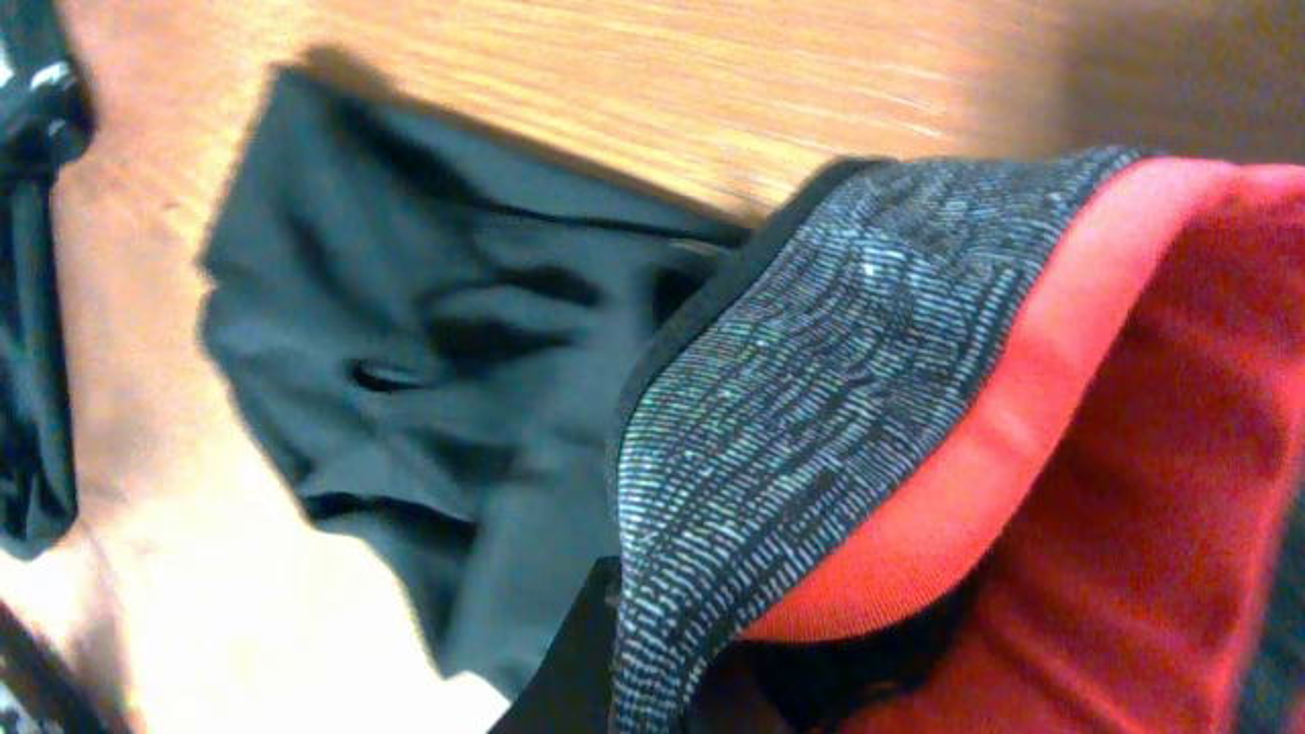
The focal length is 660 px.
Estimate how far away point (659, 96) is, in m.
0.214
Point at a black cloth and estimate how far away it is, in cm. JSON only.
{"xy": [451, 278], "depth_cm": 24.2}
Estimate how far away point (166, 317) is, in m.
0.372
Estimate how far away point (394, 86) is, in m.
0.267
